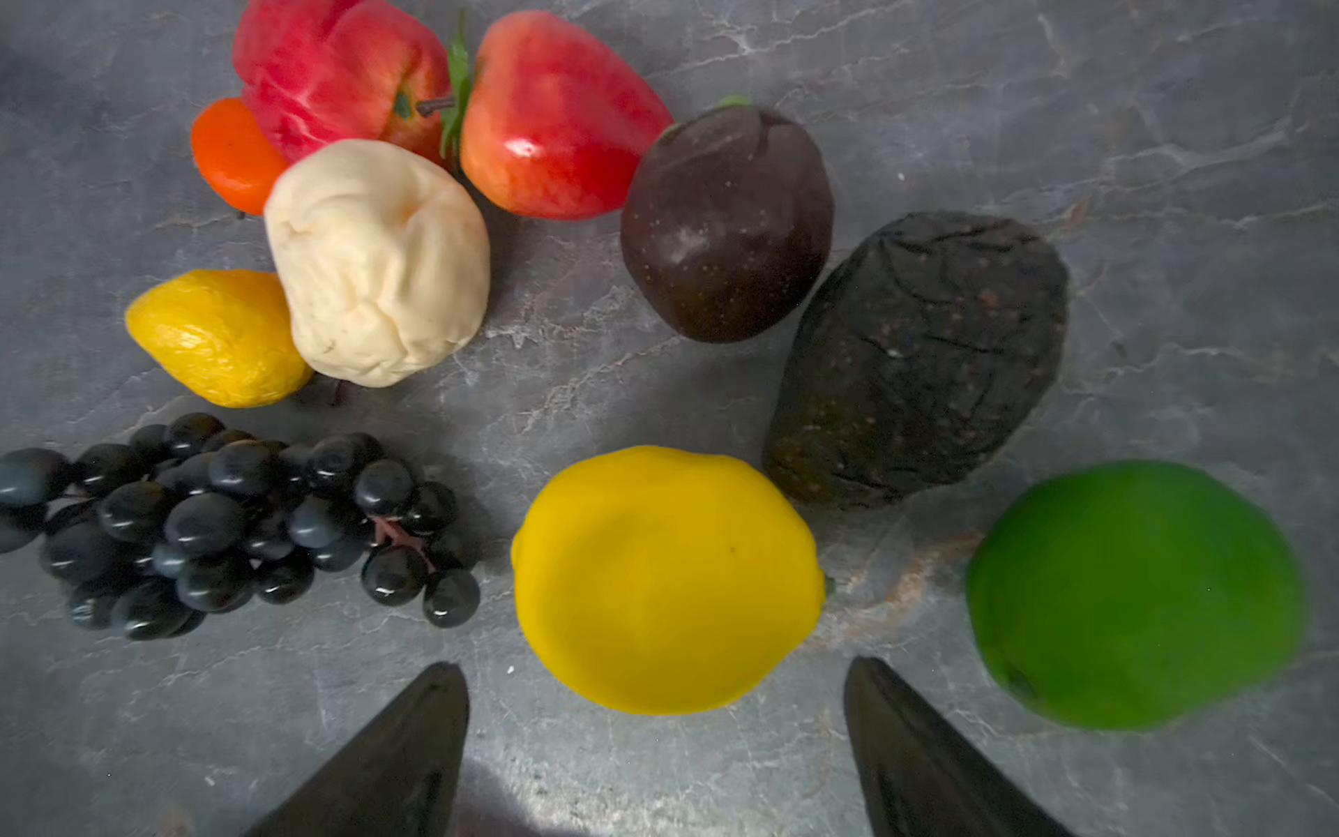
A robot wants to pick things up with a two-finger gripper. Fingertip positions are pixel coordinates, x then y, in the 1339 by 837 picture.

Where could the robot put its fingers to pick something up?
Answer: [[601, 280], [870, 207]]

